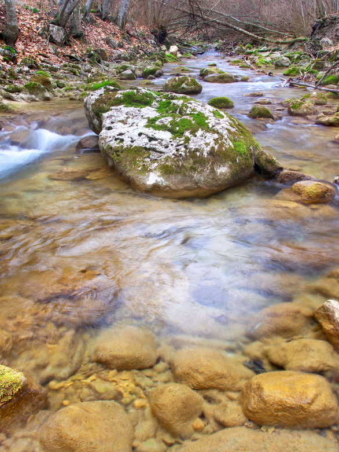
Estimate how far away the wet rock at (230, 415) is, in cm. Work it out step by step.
Endpoints: (213, 417), (246, 417)
Actual span ~ 18.7 cm
Apparent span = 246 - 213 = 33 px
Focal length ~ 340 px
Distance = focal length * actual span / apparent span = 340 * 18.7 / 33 = 192.7 cm
